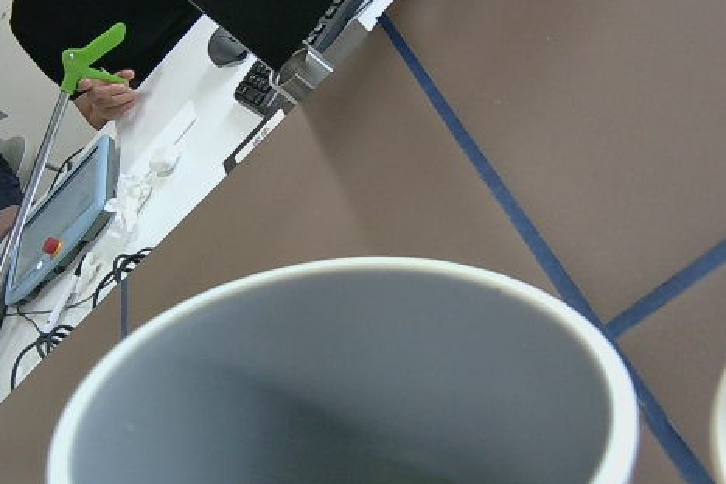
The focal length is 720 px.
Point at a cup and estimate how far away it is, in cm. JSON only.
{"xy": [352, 416], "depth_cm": 14.4}
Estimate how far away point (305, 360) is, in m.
0.140
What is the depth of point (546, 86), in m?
0.489
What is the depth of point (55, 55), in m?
1.573
